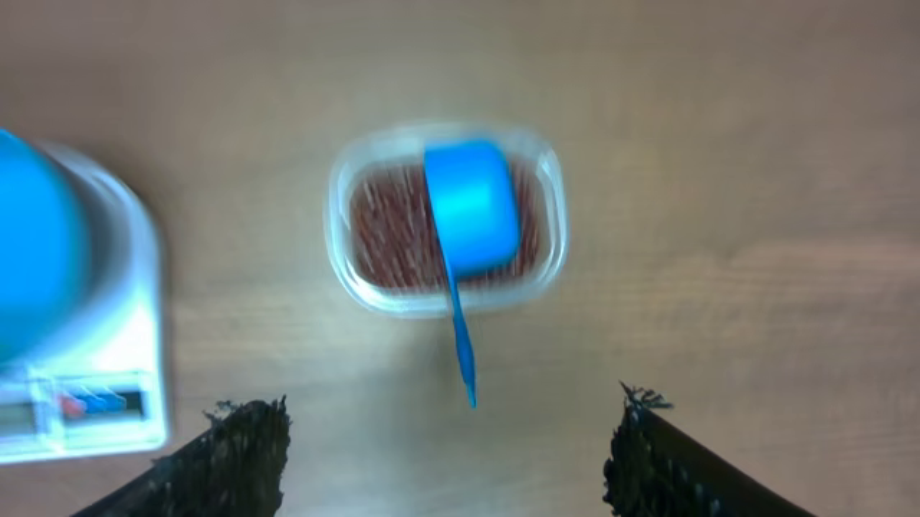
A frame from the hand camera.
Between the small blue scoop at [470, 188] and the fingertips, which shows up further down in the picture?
The fingertips.
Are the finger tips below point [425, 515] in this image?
No.
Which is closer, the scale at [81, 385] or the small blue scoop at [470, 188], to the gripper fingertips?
The small blue scoop.
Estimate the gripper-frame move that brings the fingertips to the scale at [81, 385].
10.7 inches to the left, 6.0 inches down and 7.5 inches forward.
